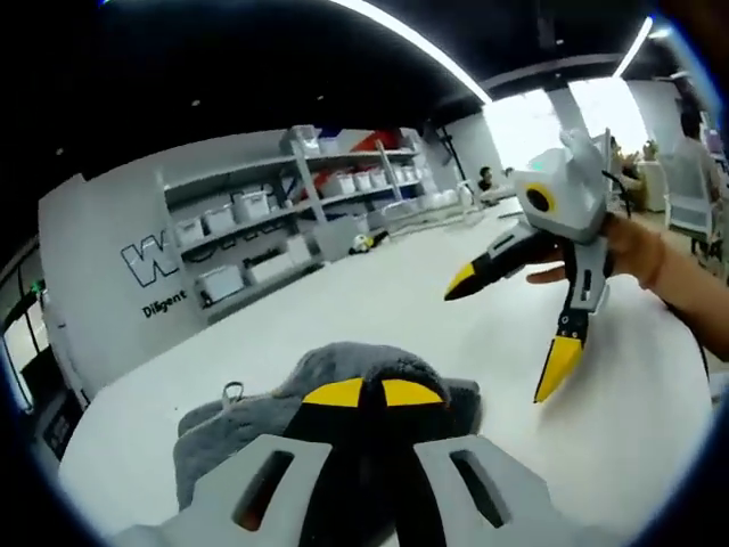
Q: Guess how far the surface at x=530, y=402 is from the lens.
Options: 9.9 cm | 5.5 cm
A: 9.9 cm
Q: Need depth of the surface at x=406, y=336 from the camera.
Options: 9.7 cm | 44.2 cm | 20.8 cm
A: 20.8 cm
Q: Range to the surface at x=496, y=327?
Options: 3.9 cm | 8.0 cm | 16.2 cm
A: 16.2 cm
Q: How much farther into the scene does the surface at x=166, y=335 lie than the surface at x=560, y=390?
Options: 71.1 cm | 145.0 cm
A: 145.0 cm
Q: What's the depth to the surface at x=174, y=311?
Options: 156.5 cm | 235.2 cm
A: 156.5 cm
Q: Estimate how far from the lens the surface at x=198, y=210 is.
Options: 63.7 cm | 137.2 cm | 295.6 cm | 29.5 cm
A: 137.2 cm
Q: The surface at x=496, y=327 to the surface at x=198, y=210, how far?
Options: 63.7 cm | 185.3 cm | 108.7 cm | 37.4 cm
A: 185.3 cm
